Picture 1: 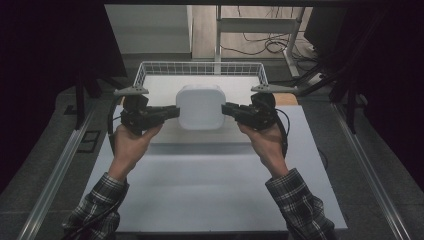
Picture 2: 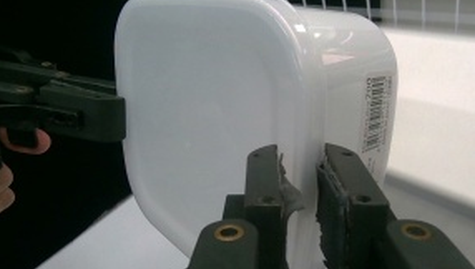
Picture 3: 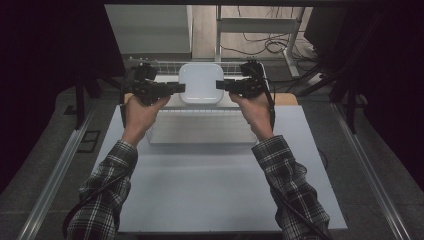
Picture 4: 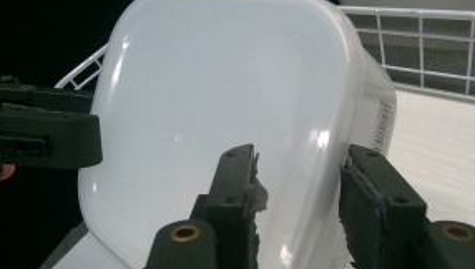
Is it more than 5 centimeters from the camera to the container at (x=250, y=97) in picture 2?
Yes.

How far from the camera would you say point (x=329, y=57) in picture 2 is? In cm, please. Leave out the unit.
11.8

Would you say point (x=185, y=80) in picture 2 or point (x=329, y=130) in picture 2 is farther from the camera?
point (x=185, y=80) in picture 2

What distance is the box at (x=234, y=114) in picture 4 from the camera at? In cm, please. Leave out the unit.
15.4

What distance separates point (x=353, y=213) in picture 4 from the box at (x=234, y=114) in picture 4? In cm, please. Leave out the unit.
7.8

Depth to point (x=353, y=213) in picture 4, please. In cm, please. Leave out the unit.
8.7

